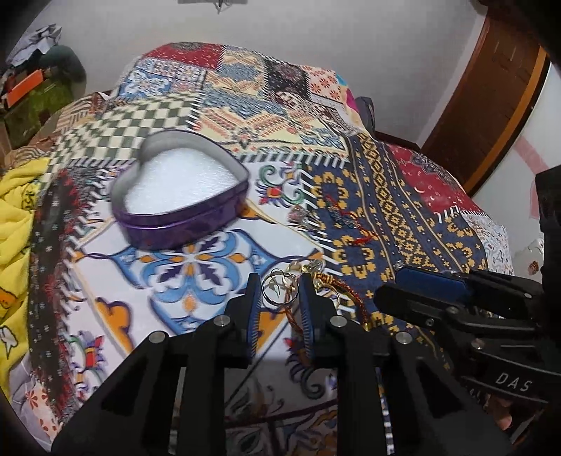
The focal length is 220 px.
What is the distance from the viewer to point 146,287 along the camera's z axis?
10.5 cm

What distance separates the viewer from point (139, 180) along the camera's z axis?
0.131 meters

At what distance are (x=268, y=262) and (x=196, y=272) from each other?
4.9 centimetres

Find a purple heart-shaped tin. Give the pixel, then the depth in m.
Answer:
(182, 196), 0.135 m

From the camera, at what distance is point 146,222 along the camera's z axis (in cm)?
10.8

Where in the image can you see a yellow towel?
(17,217)

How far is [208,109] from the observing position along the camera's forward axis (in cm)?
20.9

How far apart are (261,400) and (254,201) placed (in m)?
0.147

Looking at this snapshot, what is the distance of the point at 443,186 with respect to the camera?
22.5 centimetres

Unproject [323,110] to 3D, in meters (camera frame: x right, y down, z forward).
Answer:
(0.122, -0.335, 0.552)

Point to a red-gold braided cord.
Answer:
[349,292]

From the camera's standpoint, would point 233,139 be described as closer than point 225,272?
No

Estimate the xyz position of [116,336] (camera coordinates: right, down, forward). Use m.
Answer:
(-0.091, 0.061, 0.081)

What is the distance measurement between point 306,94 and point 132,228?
24.38 inches

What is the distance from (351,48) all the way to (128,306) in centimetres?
167.0

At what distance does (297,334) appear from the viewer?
12.1 cm

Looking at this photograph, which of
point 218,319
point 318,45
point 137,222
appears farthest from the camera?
point 318,45

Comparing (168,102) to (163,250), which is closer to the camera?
(163,250)

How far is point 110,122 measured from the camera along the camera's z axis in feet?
0.558

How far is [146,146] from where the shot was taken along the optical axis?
143 mm
